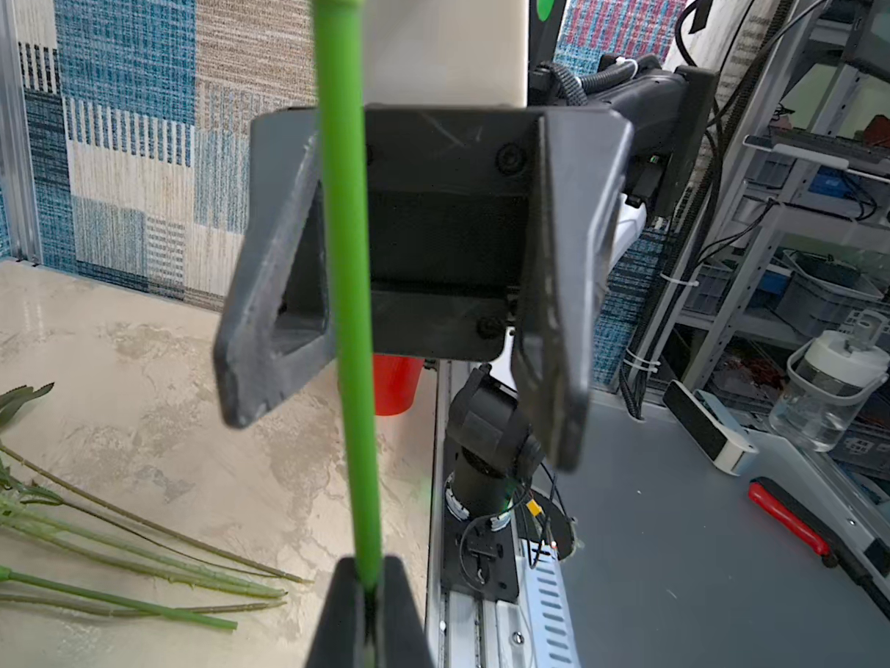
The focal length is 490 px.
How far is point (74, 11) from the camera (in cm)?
69.6
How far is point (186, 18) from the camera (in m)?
0.672
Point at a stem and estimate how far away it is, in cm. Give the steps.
Position in the image: (40, 582)
Edge pixels: (9, 576), (235, 627)
Apparent size = √((235 − 9)² + (627 − 576)²) = 232 px
Actual size ≈ 17.7 cm
Distance from the camera = focal length × actual size / apparent size = 490 × 17.7 / 232 = 37.4 cm
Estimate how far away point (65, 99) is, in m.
0.752
